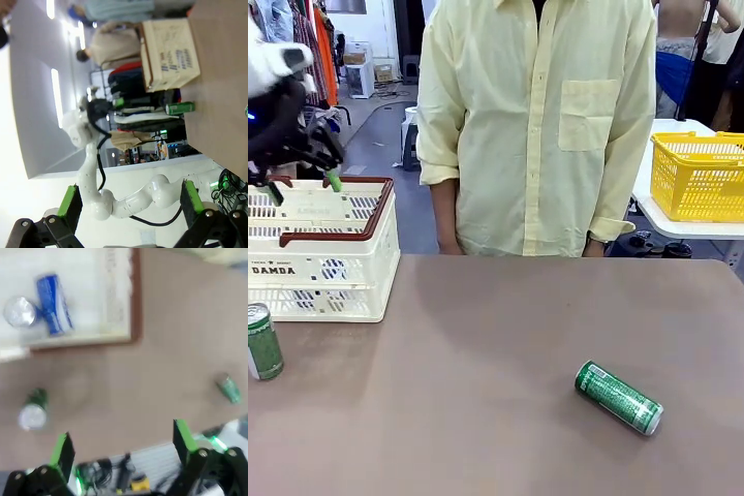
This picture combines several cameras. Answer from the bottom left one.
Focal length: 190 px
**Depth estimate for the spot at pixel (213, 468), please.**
It's roughly 92 millimetres from the lens.

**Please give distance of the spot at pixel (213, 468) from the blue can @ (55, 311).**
roughly 355 millimetres

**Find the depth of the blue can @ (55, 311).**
I'd estimate 337 millimetres.

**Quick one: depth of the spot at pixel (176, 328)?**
It's roughly 497 millimetres from the lens.

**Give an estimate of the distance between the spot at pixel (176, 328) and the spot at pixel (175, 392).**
Around 187 millimetres.

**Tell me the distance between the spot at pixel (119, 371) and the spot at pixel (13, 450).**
I'd say 364 millimetres.

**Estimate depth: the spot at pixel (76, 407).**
I'd say 457 millimetres.

